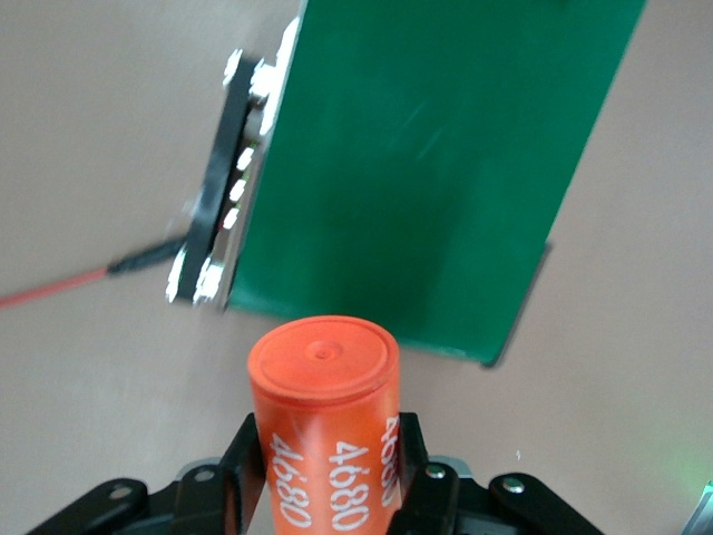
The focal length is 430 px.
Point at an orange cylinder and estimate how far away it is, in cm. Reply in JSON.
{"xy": [323, 370], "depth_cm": 12.1}
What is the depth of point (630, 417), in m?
0.365
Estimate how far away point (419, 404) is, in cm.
32.5
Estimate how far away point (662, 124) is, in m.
0.295
